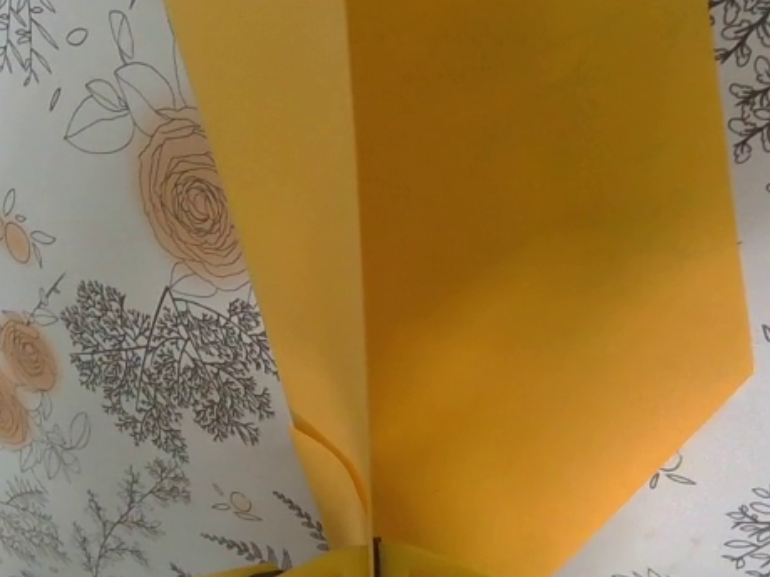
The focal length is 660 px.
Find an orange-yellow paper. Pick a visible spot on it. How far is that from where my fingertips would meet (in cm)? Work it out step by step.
Where the fingertips would meet: pixel (374, 576), depth ≈ 9.3 cm
Orange-yellow paper: pixel (464, 119), depth ≈ 11.1 cm
Forward = object depth - fingertip depth = 11.1 - 9.3 = 1.8 cm
Right of the fingertips ≈ 1.5 cm
Down from the fingertips ≈ -7.1 cm
Total distance = sqrt(forward^2 + right^2 + down^2) = sqrt(1.8^2 + 1.5^2 + (-7.1)^2) = 7.5 cm
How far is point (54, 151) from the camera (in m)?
0.170
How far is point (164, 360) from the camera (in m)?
0.184
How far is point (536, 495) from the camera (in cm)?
13.4
